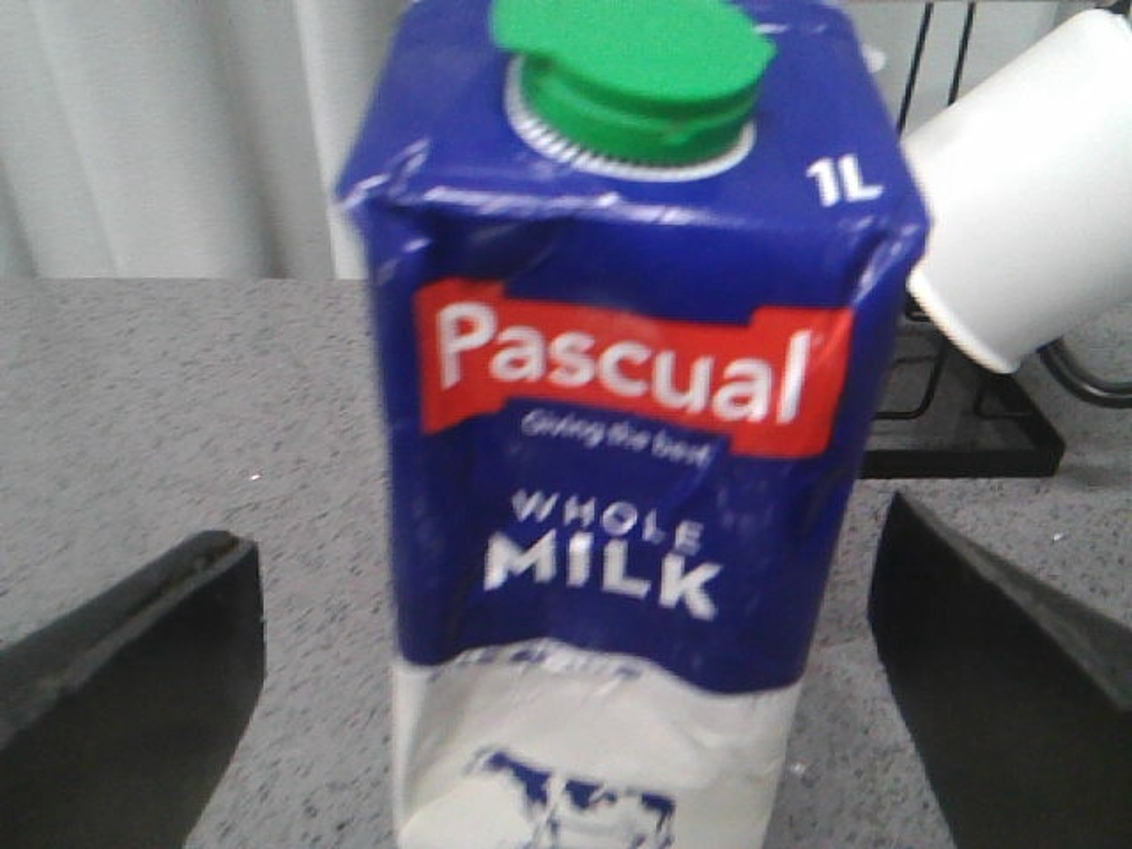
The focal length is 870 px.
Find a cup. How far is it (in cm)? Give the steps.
Location: (1023, 167)
Opposite edges: (1018, 57), (1018, 363)
Span in the image = 363 − 57 = 306 px
Physical span ≈ 10.1 cm
Depth = focal length × physical span / span in the image = 870 × 10.1 / 306 = 28.7 cm
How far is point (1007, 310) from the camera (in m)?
0.286
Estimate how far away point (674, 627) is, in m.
0.136
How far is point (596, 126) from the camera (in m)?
0.105
